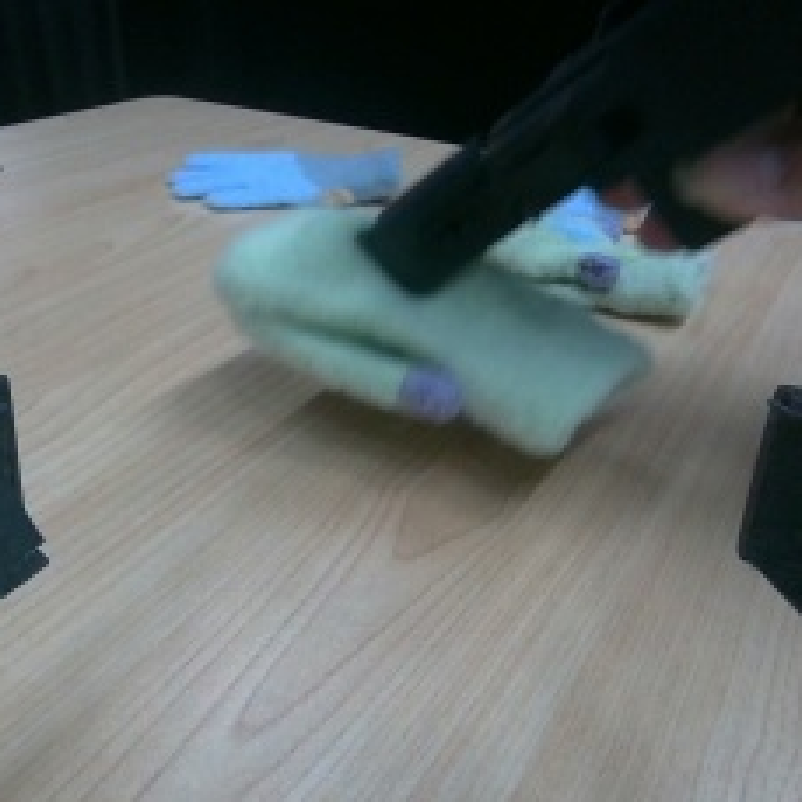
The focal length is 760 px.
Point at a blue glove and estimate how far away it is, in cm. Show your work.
Location: (236, 180)
Edge pixels: (169, 181), (397, 177)
Size in pixels = √((397 - 169)² + (181 - 177)²) = 228 px
True size ≈ 12.9 cm
Depth = focal length · true size / size in pixels = 760 · 12.9 / 228 = 43.0 cm
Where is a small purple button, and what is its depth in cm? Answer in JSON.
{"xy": [429, 390], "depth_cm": 19.9}
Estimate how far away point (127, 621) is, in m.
0.17
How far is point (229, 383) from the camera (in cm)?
25.7
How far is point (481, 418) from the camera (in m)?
0.20
